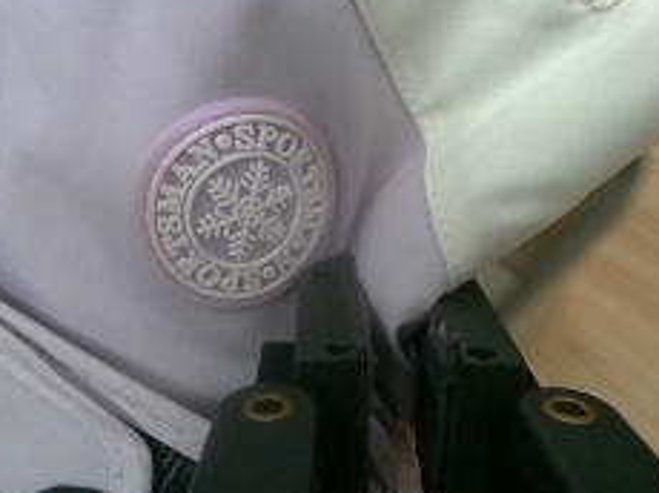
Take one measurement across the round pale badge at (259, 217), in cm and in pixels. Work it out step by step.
Real size ≈ 2.5 cm
Opposite edges: (173, 147), (308, 258)
Apparent size = sqrt((308 - 173)^2 + (258 - 147)^2) = 175 px
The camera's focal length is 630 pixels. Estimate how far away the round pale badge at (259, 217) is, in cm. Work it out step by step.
Distance = focal length * real size / apparent size = 630 * 2.5 / 175 = 9.0 cm
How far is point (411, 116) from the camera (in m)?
0.091
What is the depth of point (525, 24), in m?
0.086
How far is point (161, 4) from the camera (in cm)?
8.2
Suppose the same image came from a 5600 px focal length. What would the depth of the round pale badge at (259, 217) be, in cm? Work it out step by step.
Distance = focal length * real size / apparent size = 5600 * 2.5 / 175 = 80.0 cm
